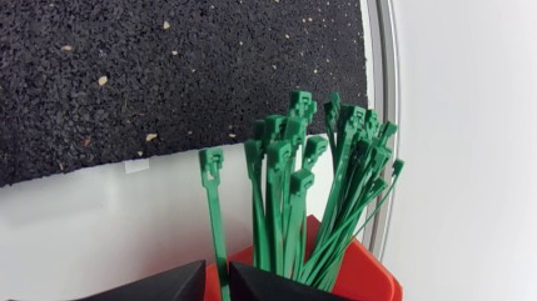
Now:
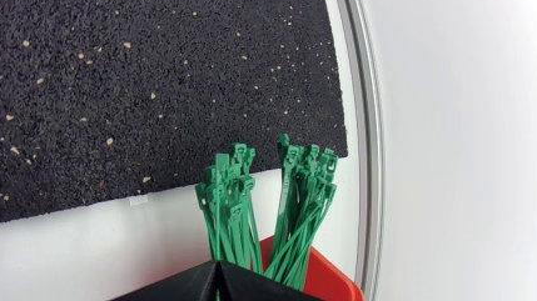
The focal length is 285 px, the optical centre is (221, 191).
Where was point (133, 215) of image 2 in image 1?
[132, 184]
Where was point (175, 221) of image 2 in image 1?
[187, 195]
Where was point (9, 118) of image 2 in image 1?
out of view
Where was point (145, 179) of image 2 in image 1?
[150, 136]
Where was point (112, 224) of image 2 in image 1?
[103, 196]
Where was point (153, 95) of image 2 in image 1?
[166, 24]
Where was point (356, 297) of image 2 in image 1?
[395, 293]
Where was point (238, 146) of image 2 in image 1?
[303, 94]
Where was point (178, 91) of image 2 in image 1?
[199, 24]
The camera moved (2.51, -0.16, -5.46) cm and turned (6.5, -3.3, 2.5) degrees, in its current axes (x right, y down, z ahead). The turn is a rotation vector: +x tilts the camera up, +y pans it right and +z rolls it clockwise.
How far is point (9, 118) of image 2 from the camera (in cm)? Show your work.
Match in image 1: out of view, so can't triangulate
Depth by eye ~ 13.2 cm
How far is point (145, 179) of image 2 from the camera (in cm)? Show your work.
Match in image 1: (150, 136)
Lens distortion: small
Corrected for the turn = (150, 136) rotated by (-6.5, 3.3, -2.5) degrees = (167, 172)
Disparity in x = 167 - 145 = 22 px
Pixels from centre = 167 - 221 = -54 px
Depth = (focal length * move right - pixels from centre * move ahead) / disparity = (285 * 2.51 - (-54) * (-5.46)) / 22 = (715.35 - 294.84) / 22 = 420.51 / 22 = 19.1 cm
